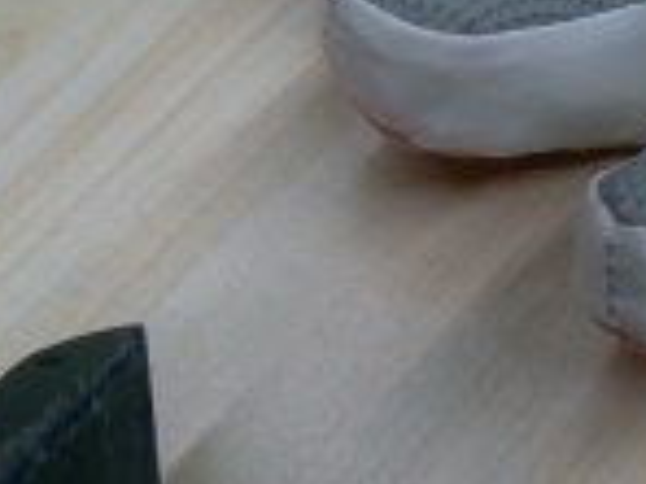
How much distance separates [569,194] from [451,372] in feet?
0.10

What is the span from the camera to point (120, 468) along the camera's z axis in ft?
0.28

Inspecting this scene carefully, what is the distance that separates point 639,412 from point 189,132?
0.07 m

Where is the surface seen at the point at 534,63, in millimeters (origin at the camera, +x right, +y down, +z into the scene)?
(23, -19, 102)

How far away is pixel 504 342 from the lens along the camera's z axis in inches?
4.38

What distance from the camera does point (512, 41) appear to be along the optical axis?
0.330 ft

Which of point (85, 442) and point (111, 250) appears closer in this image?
point (85, 442)

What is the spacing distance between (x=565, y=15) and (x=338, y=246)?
0.131 feet

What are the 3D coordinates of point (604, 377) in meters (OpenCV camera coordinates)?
(0.033, 0.016, 0.107)

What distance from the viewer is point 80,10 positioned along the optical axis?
14.8cm

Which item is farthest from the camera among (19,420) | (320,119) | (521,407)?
(320,119)

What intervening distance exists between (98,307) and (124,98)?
33mm

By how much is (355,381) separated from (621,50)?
4.8 cm

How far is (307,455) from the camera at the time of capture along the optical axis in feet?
0.35

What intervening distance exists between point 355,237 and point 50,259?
0.04 meters

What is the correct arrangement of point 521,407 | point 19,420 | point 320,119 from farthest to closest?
1. point 320,119
2. point 521,407
3. point 19,420

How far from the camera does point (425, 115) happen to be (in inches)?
4.19

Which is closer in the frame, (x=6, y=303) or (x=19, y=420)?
(x=19, y=420)

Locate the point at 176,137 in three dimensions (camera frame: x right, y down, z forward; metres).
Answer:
(-0.019, -0.014, 0.133)

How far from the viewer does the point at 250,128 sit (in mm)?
132

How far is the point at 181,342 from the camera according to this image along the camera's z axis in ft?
0.38

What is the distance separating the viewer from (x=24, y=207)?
5.10 inches

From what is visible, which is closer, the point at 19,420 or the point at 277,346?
the point at 19,420
